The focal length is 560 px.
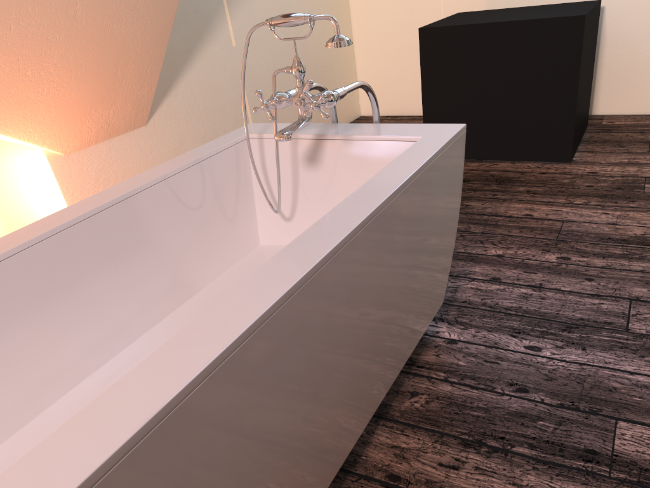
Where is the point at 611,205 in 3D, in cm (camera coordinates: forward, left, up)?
(263, -134, 28)

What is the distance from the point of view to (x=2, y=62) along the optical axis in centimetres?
181

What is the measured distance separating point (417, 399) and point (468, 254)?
0.92 metres

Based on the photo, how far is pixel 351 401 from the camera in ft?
4.18

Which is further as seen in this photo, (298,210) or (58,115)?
(58,115)

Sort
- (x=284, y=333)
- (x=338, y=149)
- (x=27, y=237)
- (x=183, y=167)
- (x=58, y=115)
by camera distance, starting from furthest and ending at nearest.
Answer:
(x=58, y=115) > (x=338, y=149) > (x=183, y=167) > (x=27, y=237) > (x=284, y=333)

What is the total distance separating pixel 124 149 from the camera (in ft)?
8.83

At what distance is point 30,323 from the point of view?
1285mm

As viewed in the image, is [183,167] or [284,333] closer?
[284,333]

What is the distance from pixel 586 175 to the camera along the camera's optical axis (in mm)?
3014

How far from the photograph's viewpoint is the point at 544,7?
3.41 metres

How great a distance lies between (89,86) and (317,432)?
1786 mm

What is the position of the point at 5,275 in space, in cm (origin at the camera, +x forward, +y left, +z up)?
(122, 69, -2)

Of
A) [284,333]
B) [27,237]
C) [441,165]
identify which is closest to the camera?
[284,333]

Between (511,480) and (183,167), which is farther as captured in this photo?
(183,167)

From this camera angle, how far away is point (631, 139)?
3.45m

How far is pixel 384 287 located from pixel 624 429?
29.3 inches

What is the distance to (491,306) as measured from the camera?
2001 mm

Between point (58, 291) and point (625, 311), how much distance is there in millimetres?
1726

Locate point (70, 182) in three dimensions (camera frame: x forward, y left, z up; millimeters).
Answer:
(2456, 1113, 366)

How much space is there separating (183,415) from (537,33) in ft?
9.69

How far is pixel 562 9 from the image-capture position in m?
3.19

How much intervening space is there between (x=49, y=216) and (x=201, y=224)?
0.47 m
